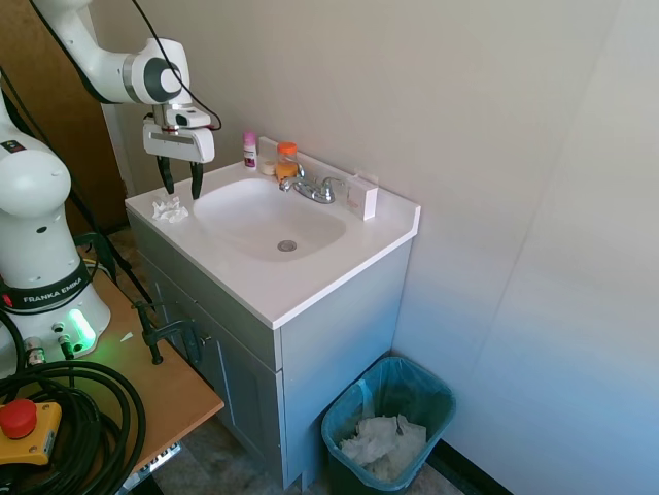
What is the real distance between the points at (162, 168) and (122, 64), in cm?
27.2
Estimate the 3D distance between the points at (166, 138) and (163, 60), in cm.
19.7
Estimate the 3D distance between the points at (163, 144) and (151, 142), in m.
0.038
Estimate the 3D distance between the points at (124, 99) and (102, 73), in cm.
5.7
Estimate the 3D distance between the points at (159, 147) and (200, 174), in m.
0.118
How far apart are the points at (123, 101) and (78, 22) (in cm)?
15.1
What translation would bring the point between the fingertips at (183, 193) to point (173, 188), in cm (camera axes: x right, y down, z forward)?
-3.3, -1.6, 1.9
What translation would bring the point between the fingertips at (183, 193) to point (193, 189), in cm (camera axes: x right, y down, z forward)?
3.6, -0.5, -3.7
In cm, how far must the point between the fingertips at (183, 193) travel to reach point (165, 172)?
6.6
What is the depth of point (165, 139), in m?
0.956
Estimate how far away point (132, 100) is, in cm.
82.3
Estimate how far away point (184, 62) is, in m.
0.888
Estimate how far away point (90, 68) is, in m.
0.785
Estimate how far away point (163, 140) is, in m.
0.960
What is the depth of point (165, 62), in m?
0.808
